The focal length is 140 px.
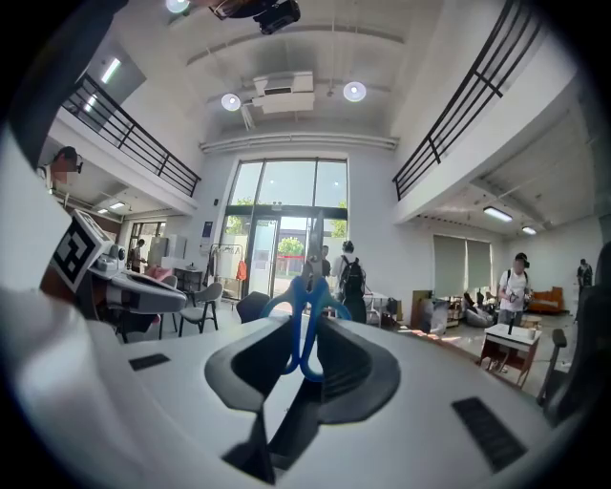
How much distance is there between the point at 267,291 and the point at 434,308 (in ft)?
13.103

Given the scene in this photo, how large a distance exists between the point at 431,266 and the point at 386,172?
284.9cm

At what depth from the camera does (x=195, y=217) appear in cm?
367.2

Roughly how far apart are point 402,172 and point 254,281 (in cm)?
474.0

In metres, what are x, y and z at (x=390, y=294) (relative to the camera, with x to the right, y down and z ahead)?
(1.981, 1.163, 3.061)

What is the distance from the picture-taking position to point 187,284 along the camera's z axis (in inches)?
127.63

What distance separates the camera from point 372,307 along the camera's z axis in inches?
97.25

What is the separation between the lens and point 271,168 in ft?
13.366

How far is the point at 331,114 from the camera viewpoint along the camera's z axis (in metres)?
3.620

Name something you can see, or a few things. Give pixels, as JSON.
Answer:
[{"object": "scissors", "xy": [305, 325]}]

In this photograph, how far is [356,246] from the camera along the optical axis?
10.760 feet

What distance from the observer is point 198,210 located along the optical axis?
3.699 m

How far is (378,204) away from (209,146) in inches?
219.49

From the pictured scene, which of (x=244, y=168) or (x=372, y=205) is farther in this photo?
(x=244, y=168)

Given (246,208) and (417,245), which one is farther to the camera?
(246,208)

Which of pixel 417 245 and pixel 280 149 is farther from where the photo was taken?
pixel 280 149

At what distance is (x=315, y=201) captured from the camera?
3.791m

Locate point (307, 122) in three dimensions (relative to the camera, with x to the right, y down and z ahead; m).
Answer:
(0.006, -4.002, 3.847)
